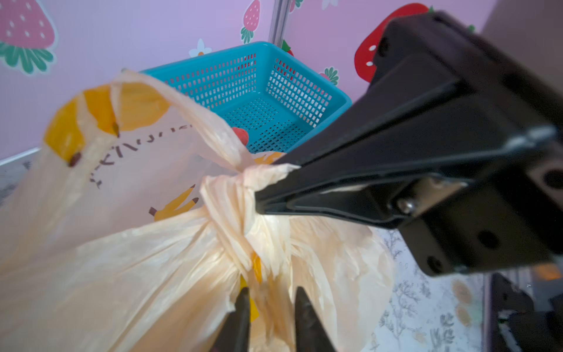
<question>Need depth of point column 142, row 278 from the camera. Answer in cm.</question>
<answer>Somewhere near 8.3 centimeters.</answer>
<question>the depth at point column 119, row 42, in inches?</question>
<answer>Estimated at 13.5 inches.</answer>
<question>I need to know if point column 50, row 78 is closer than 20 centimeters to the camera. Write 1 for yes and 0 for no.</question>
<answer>0</answer>
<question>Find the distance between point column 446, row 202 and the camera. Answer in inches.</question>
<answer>That's 3.4 inches.</answer>
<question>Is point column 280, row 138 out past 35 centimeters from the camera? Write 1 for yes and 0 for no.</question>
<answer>1</answer>
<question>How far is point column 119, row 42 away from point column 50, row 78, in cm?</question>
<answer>Estimated: 11.5 centimeters.</answer>
